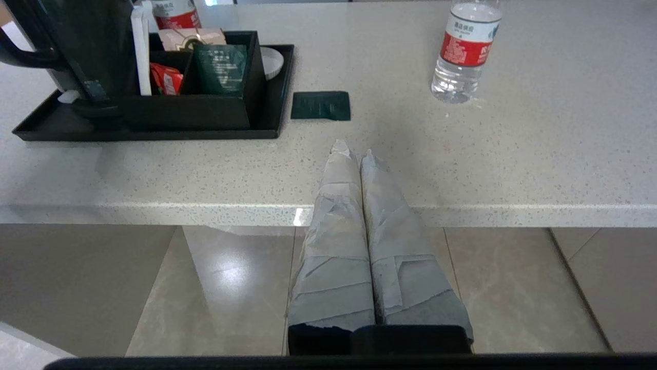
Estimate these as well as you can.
How long would a straight line from the green sachet at <321, 105> to the surface at <109, 319> be? Use centimetres. Answer: About 105.7 centimeters
camera distance: the surface at <456, 85> less than the surface at <109, 319>? Return a boolean. Answer: True
For the surface at <577, 327> and the surface at <412, 46>, how much farther from the camera is the first? Use centimetres. Answer: About 57.3 centimeters
From this vantage point, how far off is the green sachet at <321, 105>? Use centimetres. Answer: About 45.8 centimeters
What is the distance between the camera and the surface at <530, 130>? Use centimetres. Answer: About 42.4 centimeters
For this image, determine the depth of the surface at <230, 117>. Use centimetres. Answer: About 41.0 centimeters
